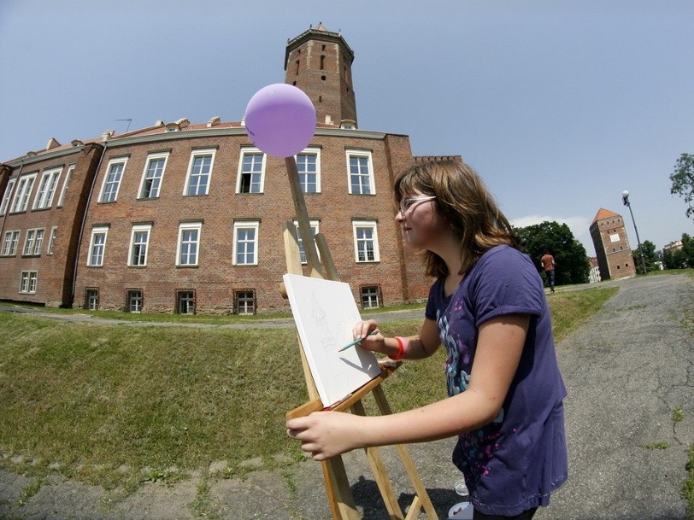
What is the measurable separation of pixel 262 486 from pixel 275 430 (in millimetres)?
913

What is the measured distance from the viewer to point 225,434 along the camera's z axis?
4238mm

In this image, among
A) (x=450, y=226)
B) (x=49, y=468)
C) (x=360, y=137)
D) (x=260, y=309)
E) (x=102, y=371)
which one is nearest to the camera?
(x=450, y=226)

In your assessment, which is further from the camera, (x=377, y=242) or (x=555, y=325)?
(x=377, y=242)

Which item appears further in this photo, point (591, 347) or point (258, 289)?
point (258, 289)

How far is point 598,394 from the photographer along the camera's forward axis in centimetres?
428

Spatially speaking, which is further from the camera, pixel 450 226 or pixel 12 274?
pixel 12 274

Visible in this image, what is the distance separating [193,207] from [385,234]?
11212 mm

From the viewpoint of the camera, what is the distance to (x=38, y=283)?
65.5ft

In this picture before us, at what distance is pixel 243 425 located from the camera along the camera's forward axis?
437cm

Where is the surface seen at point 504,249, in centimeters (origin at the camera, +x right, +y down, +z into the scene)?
(58, -4, 116)

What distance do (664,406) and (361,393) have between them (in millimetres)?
4338

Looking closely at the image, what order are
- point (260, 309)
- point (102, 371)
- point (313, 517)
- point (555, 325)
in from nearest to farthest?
point (313, 517), point (102, 371), point (555, 325), point (260, 309)

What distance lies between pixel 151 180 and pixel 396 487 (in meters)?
21.7

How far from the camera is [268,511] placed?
3.02 metres

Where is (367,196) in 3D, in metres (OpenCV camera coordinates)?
(1.27, -3.81, 19.00)

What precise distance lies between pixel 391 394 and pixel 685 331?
5385mm

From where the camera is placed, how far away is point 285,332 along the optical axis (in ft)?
22.7

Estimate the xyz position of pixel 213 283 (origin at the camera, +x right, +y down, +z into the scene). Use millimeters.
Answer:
(-7268, 1292, 17282)

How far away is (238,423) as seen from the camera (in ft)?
14.5

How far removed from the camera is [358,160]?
1973cm

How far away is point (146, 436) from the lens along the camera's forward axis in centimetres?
421

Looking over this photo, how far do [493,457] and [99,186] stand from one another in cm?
2566
